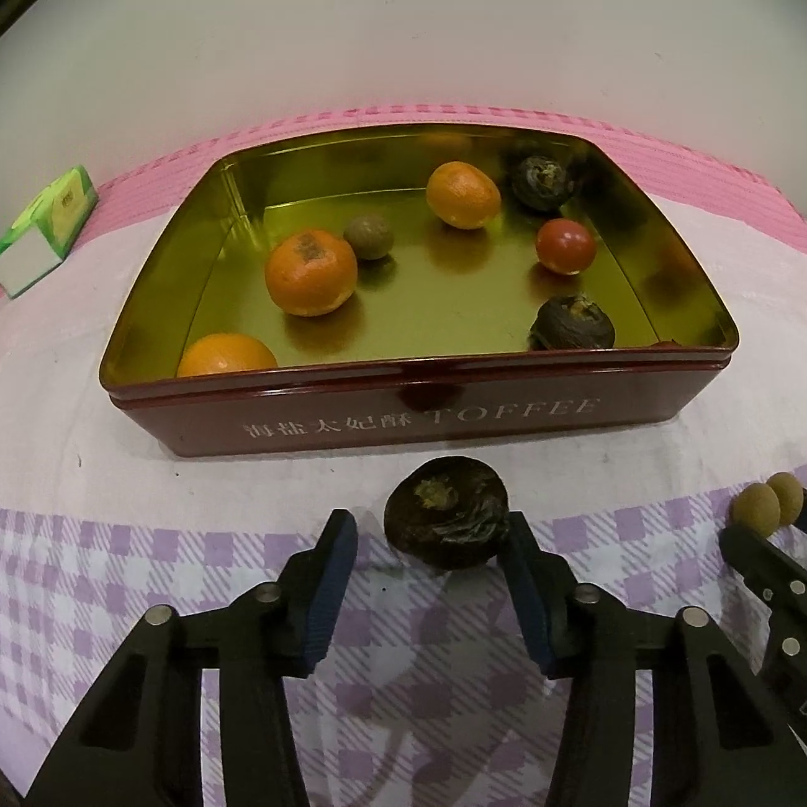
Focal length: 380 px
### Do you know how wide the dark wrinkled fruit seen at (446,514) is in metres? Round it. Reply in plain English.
From the image, the width of the dark wrinkled fruit seen at (446,514) is estimated at 0.03 meters.

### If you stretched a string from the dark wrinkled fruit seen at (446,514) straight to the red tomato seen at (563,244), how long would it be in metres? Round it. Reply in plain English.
distance from the dark wrinkled fruit seen at (446,514) to the red tomato seen at (563,244) is roughly 0.14 meters

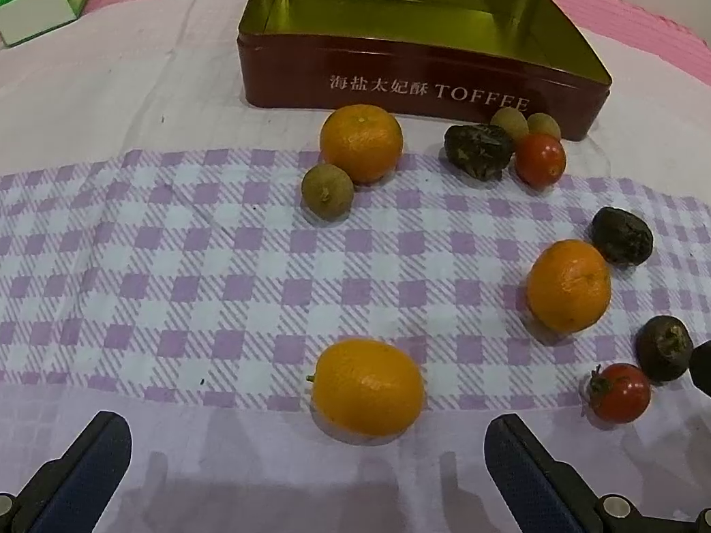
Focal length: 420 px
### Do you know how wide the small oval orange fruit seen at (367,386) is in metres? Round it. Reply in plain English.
From the image, the width of the small oval orange fruit seen at (367,386) is estimated at 0.04 meters.

